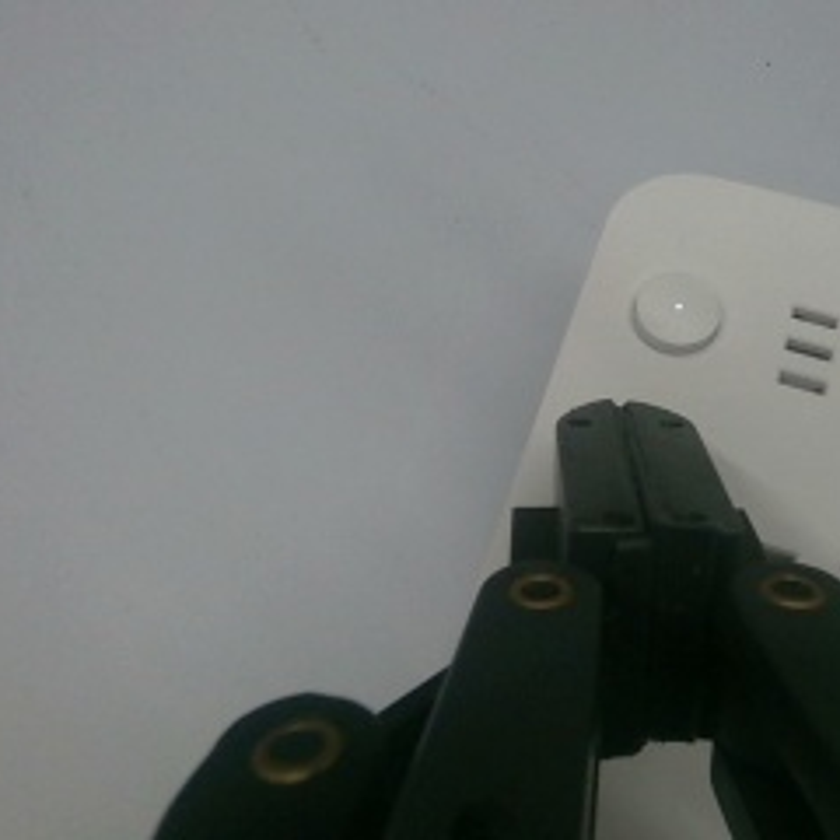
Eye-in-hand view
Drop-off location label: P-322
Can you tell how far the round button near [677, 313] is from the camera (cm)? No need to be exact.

13 centimetres

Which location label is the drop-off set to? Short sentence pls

The drop-off is set to P-322.

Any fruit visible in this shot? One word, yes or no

No

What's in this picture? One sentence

A dark gripper is over a white rounded-corner object with a round raised button and three short slots, on a plain pale grey surface.

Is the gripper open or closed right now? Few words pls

Closed, fingers together

